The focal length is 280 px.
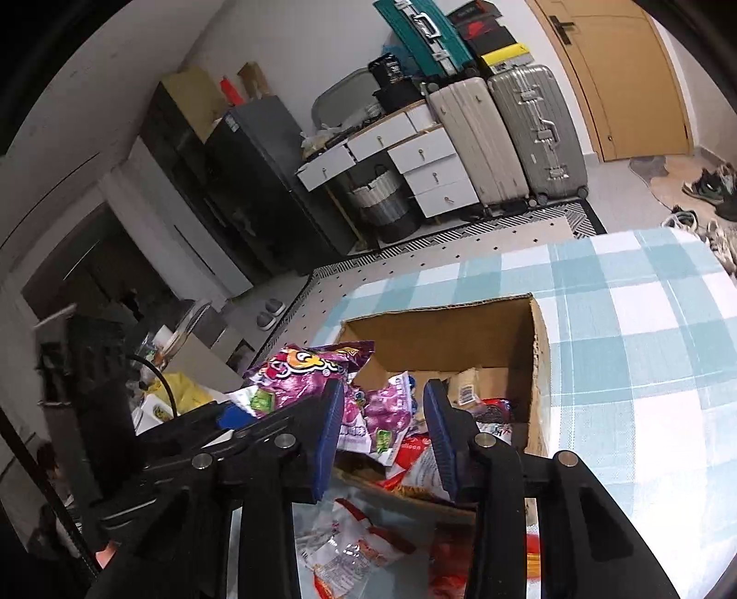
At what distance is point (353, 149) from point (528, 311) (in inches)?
67.28

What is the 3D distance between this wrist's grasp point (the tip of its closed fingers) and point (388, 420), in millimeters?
123

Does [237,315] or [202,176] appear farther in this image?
[237,315]

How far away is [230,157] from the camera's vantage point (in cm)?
184.9

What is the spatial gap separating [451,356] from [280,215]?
231.7 cm

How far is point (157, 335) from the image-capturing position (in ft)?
4.054

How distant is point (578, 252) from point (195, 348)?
160.2 centimetres

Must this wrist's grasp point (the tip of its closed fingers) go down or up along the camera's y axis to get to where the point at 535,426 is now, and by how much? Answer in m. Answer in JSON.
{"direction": "down", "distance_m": 0.029}

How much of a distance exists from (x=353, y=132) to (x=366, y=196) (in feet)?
1.517

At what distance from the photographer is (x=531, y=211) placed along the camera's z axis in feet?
4.439

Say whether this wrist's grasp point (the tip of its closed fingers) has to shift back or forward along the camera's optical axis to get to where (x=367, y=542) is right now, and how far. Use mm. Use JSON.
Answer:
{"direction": "forward", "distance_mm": 73}

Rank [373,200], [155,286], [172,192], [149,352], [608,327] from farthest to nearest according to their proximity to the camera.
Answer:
1. [155,286]
2. [172,192]
3. [373,200]
4. [149,352]
5. [608,327]

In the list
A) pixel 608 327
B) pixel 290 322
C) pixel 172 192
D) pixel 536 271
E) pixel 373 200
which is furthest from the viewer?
pixel 172 192

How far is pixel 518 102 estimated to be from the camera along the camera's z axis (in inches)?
39.48

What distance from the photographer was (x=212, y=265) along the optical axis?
3208 millimetres

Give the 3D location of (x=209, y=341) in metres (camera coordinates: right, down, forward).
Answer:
(-1.221, 0.162, 1.732)

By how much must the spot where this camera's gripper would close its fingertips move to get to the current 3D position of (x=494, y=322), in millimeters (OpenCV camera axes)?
(105, -33, 123)

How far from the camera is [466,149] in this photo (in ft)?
4.338

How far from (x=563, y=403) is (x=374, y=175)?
2249 millimetres

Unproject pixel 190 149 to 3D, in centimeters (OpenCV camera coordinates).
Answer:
(-195.7, -172.4, 201.5)

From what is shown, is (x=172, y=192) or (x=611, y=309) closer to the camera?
(x=611, y=309)

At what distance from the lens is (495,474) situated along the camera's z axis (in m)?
0.063

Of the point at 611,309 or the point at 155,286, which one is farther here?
the point at 155,286

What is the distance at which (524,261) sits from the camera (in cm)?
42.4

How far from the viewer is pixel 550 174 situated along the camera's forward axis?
1.217m

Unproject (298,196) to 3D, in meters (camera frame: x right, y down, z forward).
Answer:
(-0.653, -0.948, 1.992)

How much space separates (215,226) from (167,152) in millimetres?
1179
